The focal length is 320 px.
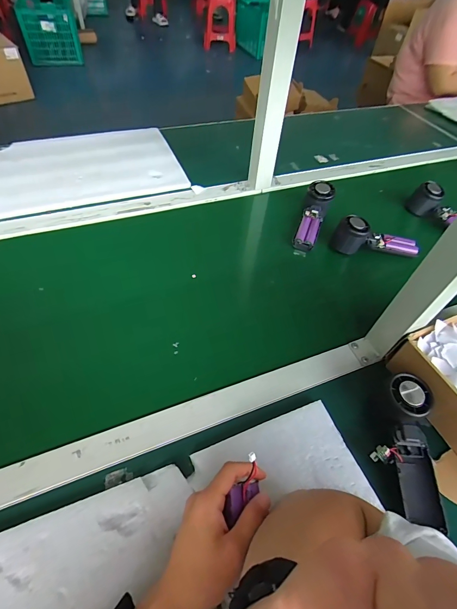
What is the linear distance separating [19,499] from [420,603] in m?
0.396

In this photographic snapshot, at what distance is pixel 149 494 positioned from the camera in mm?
346

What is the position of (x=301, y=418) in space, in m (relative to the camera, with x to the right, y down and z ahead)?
(0.091, 0.142, 0.402)

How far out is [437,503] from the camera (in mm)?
351

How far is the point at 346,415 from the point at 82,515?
320mm

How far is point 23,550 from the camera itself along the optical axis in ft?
1.009

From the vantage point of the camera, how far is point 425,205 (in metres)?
0.695

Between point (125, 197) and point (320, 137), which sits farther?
point (320, 137)

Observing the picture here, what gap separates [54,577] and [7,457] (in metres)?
0.453

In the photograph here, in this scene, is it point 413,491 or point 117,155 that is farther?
point 117,155

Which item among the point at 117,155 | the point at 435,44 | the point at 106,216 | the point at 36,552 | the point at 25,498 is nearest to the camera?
the point at 36,552

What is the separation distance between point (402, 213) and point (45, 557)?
87.0 centimetres

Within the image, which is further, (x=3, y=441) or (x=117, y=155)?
(x=117, y=155)

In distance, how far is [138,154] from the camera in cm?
77.0

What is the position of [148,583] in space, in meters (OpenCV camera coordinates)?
(-0.075, 0.261, 0.303)

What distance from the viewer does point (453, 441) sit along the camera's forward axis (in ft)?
1.295

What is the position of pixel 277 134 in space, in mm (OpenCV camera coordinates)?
(94, -330, 626)

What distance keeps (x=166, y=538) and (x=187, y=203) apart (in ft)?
1.877

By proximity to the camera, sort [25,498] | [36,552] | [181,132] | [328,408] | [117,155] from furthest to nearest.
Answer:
[181,132] > [117,155] > [328,408] > [25,498] > [36,552]

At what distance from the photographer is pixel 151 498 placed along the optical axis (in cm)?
34.4

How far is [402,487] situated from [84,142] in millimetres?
916

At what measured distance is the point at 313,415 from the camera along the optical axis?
1.336 feet

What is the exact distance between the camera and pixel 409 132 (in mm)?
1073
